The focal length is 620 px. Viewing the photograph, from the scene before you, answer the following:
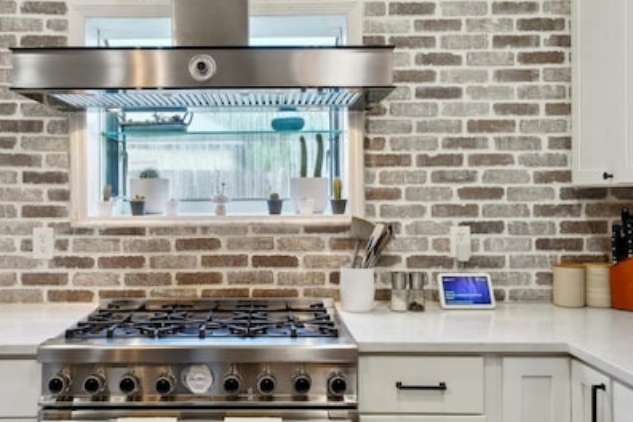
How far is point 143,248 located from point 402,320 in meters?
1.13

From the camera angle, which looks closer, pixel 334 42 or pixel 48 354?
pixel 48 354

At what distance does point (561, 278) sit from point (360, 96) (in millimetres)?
1152

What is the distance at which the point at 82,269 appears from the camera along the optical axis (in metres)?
2.63

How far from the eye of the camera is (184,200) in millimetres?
2750

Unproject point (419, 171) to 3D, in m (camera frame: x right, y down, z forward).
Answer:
(0.44, -0.17, 2.70)

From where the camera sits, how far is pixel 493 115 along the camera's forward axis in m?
2.71

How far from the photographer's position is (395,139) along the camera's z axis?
2.69 metres

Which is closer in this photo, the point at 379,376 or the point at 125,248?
the point at 379,376

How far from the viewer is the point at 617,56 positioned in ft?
7.62

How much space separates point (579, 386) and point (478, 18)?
1.54 meters

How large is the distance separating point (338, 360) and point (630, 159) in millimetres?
1256

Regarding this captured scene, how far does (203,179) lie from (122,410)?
113 centimetres

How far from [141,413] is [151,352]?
0.19 meters

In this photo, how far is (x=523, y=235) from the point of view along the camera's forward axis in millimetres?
2741

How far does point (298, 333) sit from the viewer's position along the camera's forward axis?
81.9 inches

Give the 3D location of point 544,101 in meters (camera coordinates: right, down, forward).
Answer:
(0.97, -0.47, 2.72)

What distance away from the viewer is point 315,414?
1.96 m

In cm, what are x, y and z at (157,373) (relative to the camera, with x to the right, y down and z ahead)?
(-51, 51, 195)

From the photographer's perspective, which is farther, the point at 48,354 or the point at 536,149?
the point at 536,149

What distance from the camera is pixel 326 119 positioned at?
2755 millimetres
